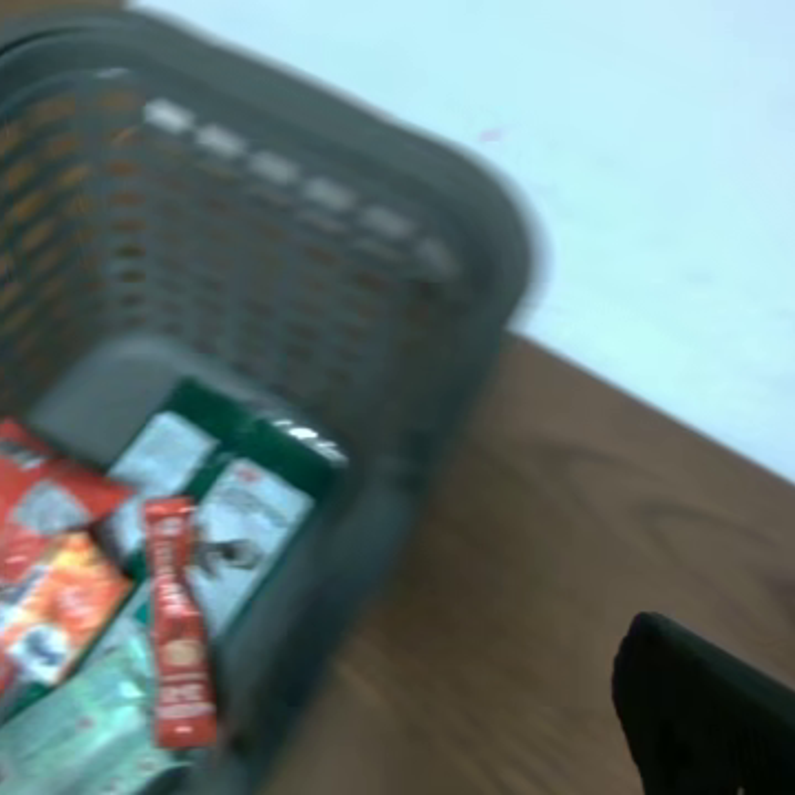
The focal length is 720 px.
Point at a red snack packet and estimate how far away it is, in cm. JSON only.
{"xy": [186, 714], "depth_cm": 40.0}
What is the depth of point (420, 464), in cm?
27.0
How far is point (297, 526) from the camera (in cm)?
49.8
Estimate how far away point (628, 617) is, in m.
0.524
